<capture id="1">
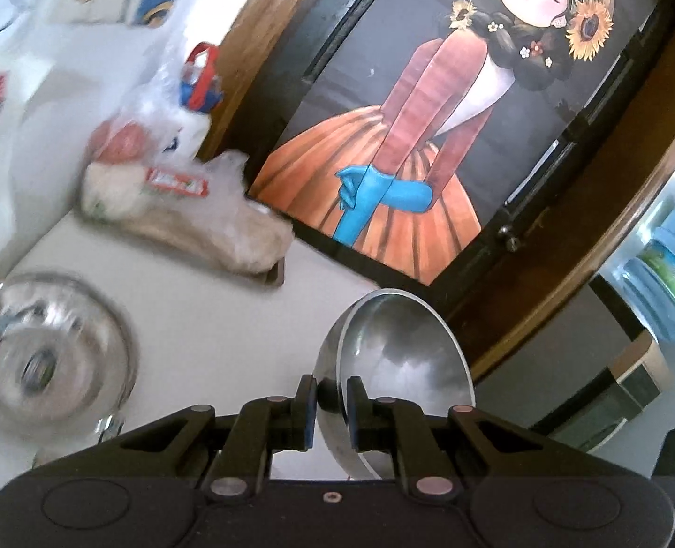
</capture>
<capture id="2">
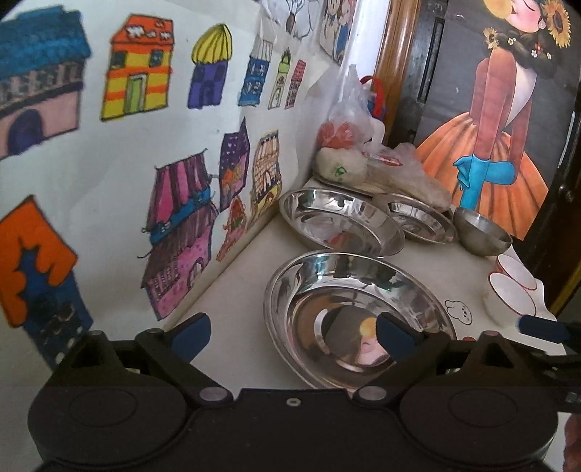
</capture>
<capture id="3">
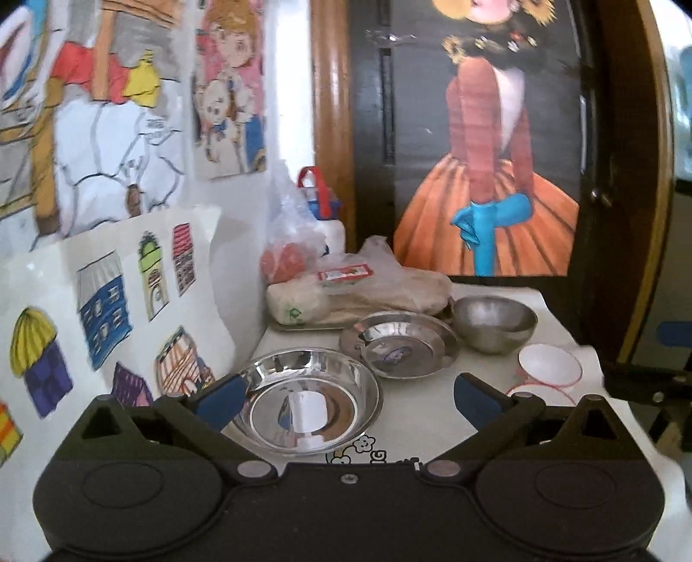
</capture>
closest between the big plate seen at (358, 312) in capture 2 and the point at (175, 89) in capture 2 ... The point at (175, 89) in capture 2.
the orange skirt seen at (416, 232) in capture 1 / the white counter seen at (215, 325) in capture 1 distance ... 70.5 cm.
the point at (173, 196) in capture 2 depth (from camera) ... 14.6 cm.
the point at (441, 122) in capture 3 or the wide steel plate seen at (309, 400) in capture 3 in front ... The wide steel plate seen at (309, 400) in capture 3.
